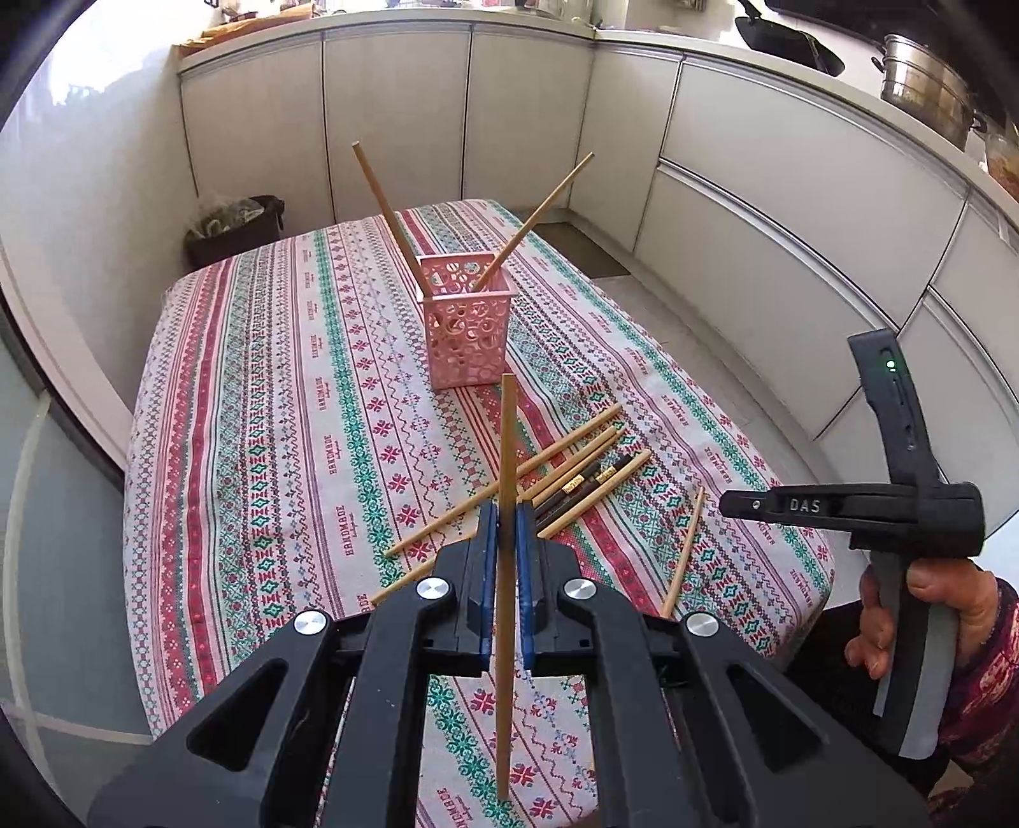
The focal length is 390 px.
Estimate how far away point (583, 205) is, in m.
1.197
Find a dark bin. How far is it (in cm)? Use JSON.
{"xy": [260, 231], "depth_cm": 70.1}
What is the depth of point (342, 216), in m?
0.986
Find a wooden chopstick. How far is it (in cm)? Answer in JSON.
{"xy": [684, 553], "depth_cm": 26.6}
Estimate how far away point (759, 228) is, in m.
0.649
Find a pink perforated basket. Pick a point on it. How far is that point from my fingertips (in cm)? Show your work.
Where the fingertips would meet: pixel (508, 519), depth ≈ 13.1 cm
Pink perforated basket: pixel (465, 326), depth ≈ 30.9 cm
Forward = object depth - fingertip depth = 30.9 - 13.1 = 17.8 cm
Right of the fingertips ≈ -3.5 cm
Down from the fingertips ≈ -10.7 cm
Straight-line distance = √(forward² + right² + down²) = √(17.8² + (-3.5)² + (-10.7)²) = 21.1 cm
